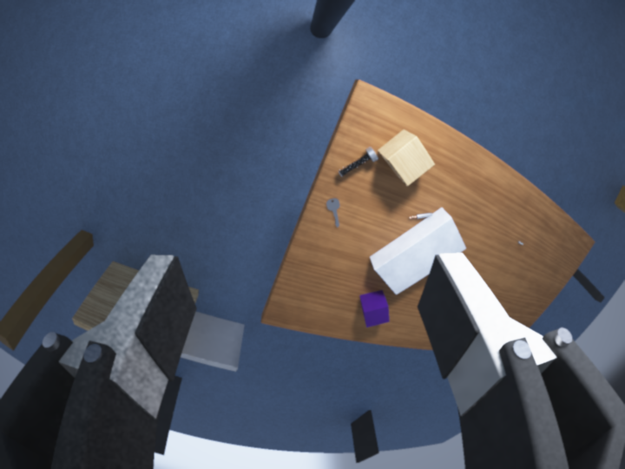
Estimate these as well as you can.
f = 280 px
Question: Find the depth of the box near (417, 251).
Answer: about 448mm

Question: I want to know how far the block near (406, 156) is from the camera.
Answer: about 349mm

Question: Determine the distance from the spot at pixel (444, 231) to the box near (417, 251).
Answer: about 59mm

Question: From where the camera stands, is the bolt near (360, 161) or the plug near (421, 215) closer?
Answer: the bolt

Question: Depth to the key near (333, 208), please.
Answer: about 438mm

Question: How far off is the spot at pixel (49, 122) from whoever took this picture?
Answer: about 946mm

